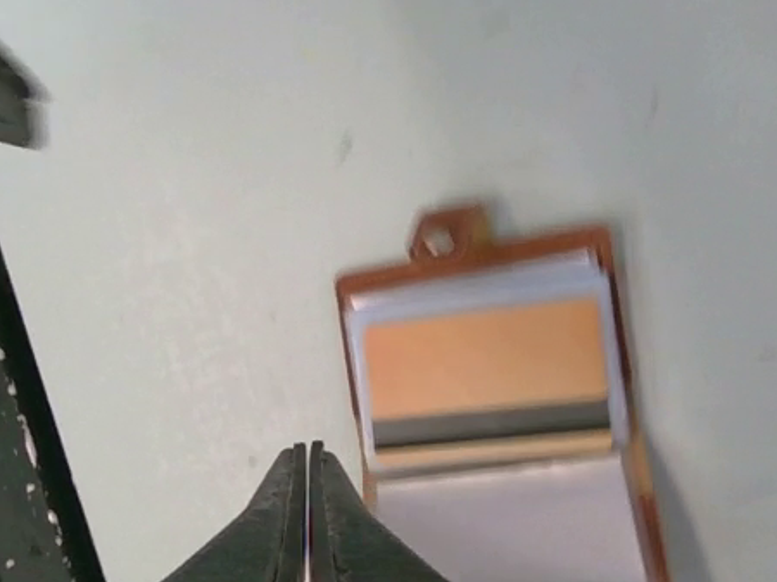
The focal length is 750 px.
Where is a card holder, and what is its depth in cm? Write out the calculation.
Position in the image: (508, 482)
Opposite edges: (361, 443), (632, 397)
Apparent size = √((632 − 361)² + (443 − 397)²) = 275 px
True size ≈ 9.9 cm
Distance = focal length × true size / apparent size = 750 × 9.9 / 275 = 27.0 cm
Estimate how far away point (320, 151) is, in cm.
30.1
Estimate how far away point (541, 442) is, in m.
0.268
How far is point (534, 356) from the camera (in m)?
0.267
